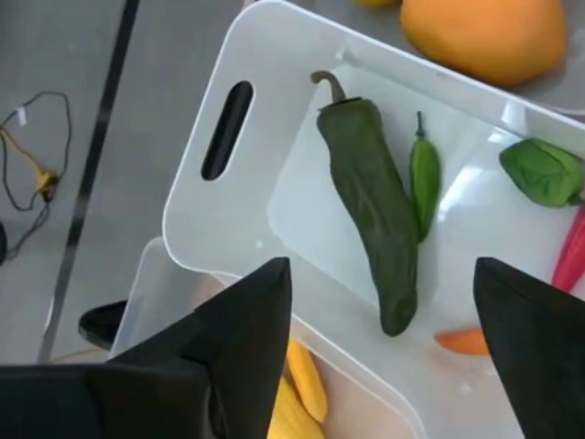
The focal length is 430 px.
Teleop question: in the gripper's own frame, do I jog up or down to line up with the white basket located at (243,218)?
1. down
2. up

1.

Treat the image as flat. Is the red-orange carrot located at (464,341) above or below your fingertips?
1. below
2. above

1.

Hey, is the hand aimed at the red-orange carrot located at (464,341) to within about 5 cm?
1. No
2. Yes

1.

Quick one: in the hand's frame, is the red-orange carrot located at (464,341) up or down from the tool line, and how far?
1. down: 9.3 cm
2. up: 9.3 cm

1.

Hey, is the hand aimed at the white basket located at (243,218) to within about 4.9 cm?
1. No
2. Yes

1.

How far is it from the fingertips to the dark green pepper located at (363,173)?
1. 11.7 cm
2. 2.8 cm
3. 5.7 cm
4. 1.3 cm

1.

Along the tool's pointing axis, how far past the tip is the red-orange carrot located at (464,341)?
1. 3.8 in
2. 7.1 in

1.

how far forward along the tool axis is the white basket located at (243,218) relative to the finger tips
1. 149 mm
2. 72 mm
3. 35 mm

1.

